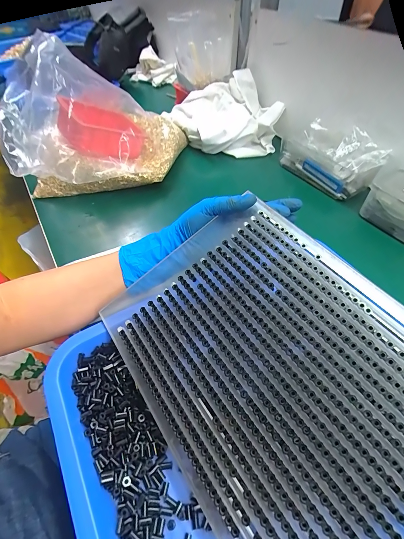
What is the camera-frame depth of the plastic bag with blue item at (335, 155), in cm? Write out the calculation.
Edges: (282, 137), (366, 188)
Physical size parallel to the image plane ~ 19.2 cm
Size in the image = sqrt((366 - 282)**2 + (188 - 137)**2) = 98 px
Focal length ~ 270 px
Depth = focal length * physical size / size in the image = 270 * 19.2 / 98 = 52.9 cm
